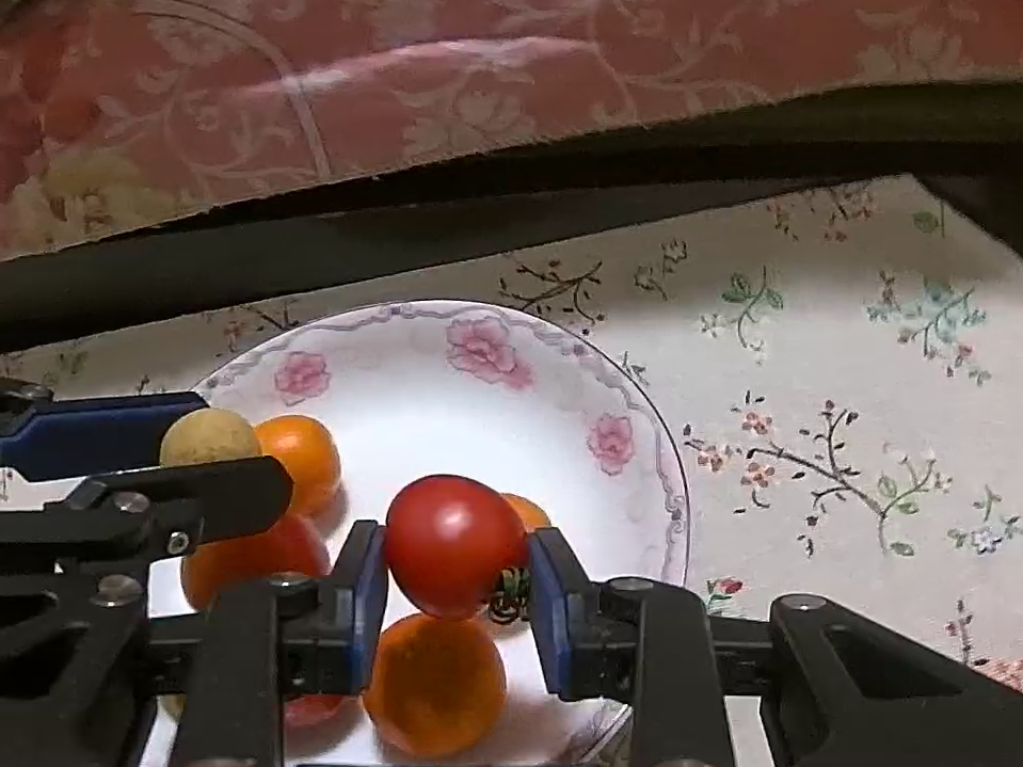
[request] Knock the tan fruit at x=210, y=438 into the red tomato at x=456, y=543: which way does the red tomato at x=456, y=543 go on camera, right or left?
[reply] right
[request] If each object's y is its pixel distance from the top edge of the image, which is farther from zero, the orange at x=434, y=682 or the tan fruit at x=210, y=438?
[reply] the orange
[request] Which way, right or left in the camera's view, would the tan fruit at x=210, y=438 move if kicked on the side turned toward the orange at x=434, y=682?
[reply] left
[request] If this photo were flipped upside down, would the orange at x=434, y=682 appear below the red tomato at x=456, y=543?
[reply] no
